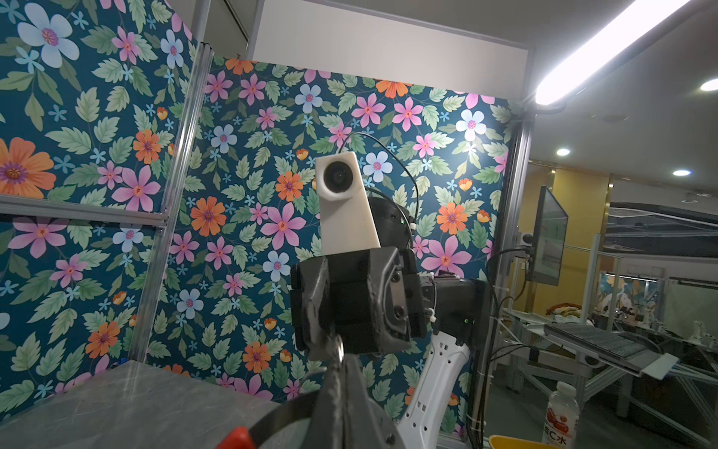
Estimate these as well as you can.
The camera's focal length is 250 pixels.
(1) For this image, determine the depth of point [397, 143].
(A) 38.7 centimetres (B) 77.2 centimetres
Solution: B
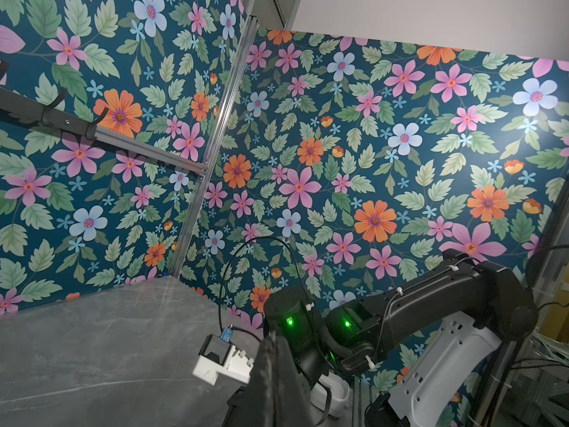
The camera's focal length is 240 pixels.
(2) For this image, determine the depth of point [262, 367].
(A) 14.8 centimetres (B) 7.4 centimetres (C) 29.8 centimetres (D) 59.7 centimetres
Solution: B
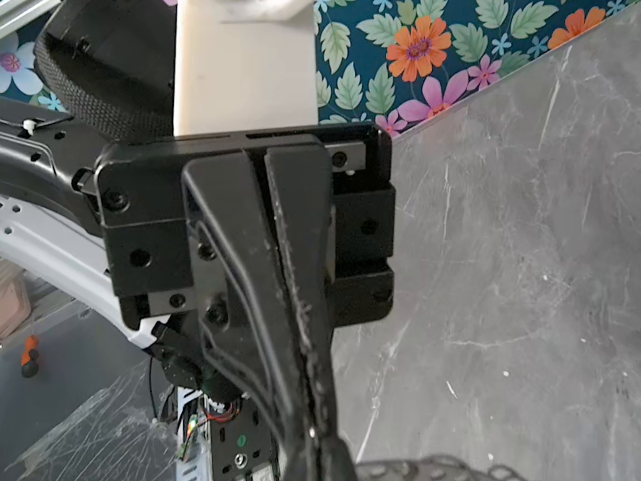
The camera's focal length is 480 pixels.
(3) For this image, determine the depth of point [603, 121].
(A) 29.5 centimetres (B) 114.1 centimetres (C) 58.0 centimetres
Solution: C
